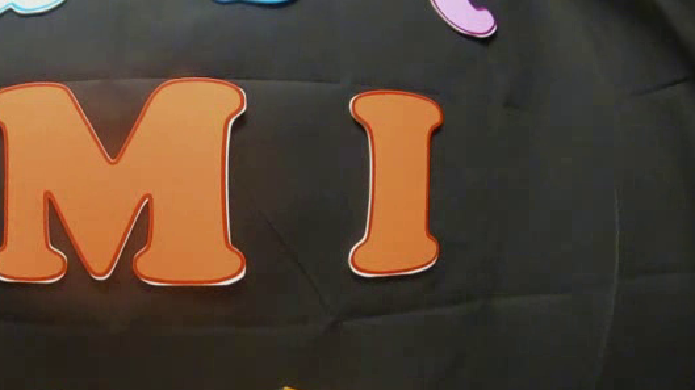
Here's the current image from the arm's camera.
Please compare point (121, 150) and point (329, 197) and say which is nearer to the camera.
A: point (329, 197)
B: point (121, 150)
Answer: B: point (121, 150)
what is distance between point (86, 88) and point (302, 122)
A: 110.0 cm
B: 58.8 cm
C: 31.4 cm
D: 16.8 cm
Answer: C: 31.4 cm
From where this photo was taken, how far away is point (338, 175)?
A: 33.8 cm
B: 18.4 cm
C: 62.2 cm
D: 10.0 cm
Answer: C: 62.2 cm
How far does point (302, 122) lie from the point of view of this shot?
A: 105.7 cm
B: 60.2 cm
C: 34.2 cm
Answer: B: 60.2 cm
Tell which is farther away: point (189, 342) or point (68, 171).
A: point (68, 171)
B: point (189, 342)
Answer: B: point (189, 342)
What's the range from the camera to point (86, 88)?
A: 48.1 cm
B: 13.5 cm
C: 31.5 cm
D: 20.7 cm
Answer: A: 48.1 cm
